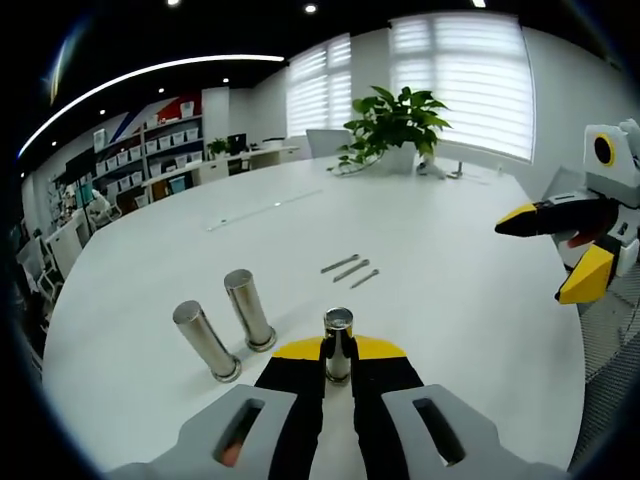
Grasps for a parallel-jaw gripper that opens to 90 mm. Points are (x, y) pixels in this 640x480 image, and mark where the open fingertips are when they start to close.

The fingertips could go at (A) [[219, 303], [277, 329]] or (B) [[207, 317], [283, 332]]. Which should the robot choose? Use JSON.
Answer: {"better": "A", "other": "blocked"}

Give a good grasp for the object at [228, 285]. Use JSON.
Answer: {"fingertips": [[229, 321], [269, 301]]}

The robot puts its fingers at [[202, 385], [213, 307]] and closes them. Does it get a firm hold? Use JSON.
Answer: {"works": true}

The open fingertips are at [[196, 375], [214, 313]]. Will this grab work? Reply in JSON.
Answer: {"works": true}

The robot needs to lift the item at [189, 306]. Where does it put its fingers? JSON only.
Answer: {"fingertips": [[182, 359], [230, 326]]}

